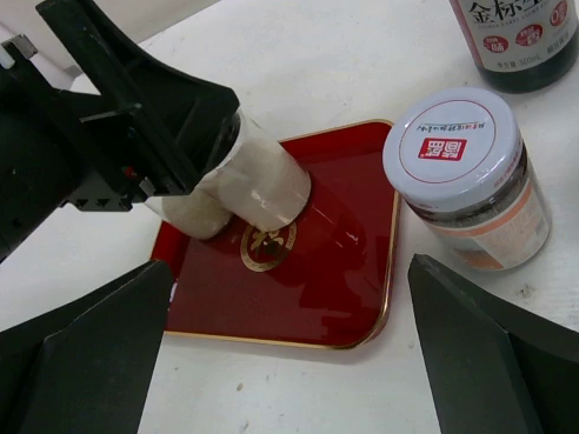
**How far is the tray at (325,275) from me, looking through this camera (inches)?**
12.8in

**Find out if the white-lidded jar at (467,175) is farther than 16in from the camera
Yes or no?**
No

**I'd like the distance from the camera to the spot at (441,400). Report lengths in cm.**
11.5cm

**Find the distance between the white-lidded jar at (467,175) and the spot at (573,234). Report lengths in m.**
0.099m

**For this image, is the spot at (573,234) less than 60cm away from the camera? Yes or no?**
Yes

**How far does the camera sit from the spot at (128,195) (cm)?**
22.4cm

